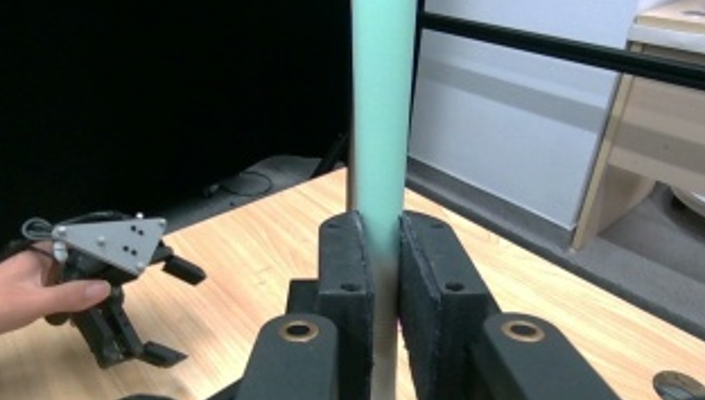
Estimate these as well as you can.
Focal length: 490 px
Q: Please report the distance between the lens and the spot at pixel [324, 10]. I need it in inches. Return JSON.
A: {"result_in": 73.5}
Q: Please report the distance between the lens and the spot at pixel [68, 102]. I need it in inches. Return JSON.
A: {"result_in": 54.8}
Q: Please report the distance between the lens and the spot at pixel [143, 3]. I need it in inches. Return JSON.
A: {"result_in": 55.9}
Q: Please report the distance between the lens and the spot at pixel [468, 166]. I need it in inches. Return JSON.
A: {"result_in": 72.7}
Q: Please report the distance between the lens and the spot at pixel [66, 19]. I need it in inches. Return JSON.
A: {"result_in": 51.2}
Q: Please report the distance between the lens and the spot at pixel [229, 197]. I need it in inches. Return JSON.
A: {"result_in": 76.6}
